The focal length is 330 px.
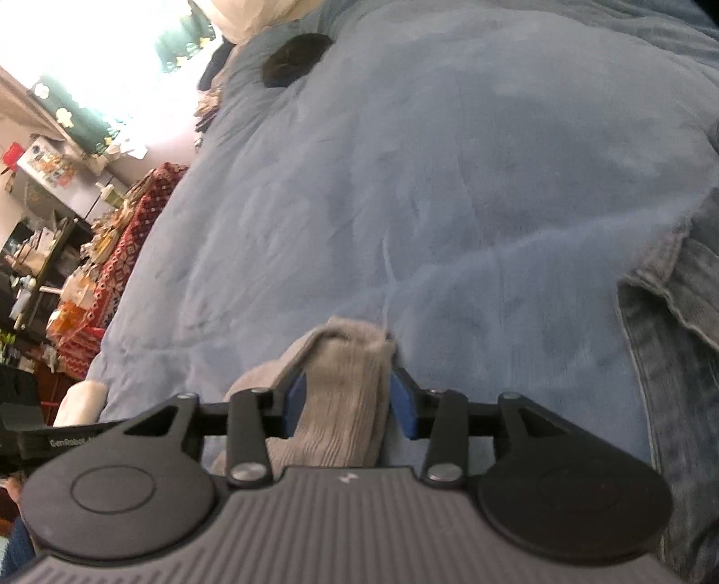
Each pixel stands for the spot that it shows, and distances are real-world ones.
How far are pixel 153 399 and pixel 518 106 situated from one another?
455 millimetres

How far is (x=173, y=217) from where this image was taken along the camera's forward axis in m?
0.617

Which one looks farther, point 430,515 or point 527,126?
point 527,126

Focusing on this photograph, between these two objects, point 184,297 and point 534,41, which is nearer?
point 534,41

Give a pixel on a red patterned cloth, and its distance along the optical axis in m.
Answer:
(122, 265), 1.218 m

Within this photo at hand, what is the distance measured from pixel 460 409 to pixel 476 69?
0.975 feet

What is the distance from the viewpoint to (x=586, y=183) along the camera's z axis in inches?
5.65

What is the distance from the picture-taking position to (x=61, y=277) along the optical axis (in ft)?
7.309

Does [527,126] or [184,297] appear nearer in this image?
[527,126]

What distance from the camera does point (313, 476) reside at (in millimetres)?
59

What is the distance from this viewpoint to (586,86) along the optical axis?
162 mm

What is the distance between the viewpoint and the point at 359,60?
0.443 metres

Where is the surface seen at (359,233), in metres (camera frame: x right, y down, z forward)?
(0.007, -0.045, 0.240)

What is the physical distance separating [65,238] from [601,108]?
3.395 m

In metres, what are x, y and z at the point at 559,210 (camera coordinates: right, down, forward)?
(0.112, -0.046, 0.149)

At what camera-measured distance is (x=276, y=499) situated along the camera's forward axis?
5.2cm

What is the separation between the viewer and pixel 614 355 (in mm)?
103

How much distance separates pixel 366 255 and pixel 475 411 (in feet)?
0.513
